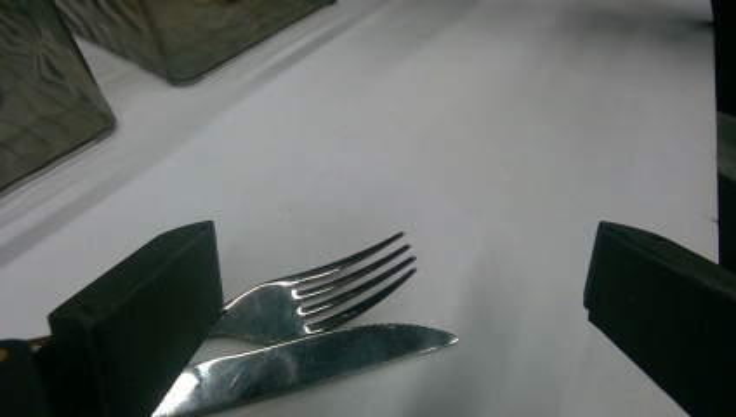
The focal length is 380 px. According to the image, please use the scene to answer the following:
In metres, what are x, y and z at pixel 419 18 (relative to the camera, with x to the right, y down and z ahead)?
(0.039, -0.143, 0.282)

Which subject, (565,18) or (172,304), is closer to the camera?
(172,304)

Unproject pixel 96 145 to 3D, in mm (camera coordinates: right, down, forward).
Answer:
(-125, -29, 173)

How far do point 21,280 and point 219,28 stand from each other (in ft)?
0.482

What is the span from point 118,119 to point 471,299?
0.607 feet

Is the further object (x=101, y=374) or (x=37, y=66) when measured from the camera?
(x=37, y=66)

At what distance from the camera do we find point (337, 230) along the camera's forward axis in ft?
0.510

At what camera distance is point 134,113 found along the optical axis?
18.8cm

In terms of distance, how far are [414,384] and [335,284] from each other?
0.044 meters

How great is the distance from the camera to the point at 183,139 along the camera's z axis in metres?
0.180

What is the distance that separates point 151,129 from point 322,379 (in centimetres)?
14.5

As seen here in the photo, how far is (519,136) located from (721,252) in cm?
10.3

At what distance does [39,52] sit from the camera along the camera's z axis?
0.139 m

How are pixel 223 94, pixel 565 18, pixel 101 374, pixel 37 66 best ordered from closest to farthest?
pixel 101 374, pixel 37 66, pixel 223 94, pixel 565 18

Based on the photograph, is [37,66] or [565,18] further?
[565,18]

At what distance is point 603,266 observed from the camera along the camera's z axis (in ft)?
0.270

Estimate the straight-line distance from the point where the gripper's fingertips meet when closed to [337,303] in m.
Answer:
0.040

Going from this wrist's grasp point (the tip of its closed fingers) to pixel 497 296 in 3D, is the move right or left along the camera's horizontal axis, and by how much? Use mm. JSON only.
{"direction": "right", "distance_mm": 40}

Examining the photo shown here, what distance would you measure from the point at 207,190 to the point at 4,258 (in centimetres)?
7.2

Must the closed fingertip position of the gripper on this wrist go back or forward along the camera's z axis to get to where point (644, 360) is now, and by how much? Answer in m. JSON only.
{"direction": "back", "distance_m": 0.040}

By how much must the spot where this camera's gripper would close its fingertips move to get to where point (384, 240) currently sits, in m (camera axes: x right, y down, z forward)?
(-0.003, 0.006, 0.041)

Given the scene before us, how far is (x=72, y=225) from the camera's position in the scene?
0.145 m

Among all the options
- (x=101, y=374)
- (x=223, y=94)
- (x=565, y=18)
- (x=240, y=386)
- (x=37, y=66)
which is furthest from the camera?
(x=565, y=18)

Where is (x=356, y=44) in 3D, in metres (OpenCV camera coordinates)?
(-0.007, -0.109, 0.249)

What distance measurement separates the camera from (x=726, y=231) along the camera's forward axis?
0.175 metres

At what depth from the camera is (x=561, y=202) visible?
17.7 cm

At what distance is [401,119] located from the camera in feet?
0.671
